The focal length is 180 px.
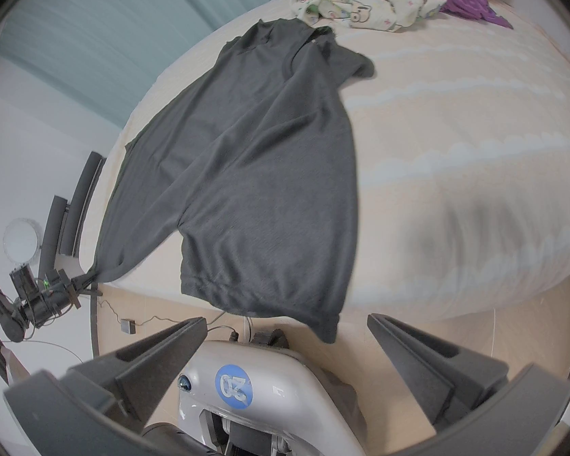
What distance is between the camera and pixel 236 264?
4.98 inches

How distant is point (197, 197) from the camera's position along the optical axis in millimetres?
170

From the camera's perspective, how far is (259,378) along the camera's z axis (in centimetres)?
25.8

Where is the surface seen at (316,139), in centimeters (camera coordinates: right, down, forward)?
(2.4, -6.8, 12.7)

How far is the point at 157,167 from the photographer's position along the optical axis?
0.243m

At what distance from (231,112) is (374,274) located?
0.228 m

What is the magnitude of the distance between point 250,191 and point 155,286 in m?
0.174

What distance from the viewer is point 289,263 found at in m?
0.111

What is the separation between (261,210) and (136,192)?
0.973 ft

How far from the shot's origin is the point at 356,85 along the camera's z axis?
0.131m

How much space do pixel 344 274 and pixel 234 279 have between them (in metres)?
0.077

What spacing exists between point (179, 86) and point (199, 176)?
1.564ft

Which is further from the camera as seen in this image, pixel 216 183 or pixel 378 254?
pixel 216 183

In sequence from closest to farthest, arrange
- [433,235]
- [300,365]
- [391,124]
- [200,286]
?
[433,235]
[391,124]
[200,286]
[300,365]

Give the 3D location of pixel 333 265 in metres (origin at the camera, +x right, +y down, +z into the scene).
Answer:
(0.028, 0.022, 0.100)

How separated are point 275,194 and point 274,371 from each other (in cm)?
30.2

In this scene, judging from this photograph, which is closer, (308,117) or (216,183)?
(308,117)

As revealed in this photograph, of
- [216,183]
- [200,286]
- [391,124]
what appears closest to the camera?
[391,124]

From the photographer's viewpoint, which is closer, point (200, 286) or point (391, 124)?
point (391, 124)

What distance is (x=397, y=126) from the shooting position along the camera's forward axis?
10.6cm

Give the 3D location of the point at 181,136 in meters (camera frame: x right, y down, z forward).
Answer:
(-0.160, -0.143, 0.232)

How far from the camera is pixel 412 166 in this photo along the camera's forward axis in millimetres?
96

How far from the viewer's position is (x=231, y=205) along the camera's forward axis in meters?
0.144
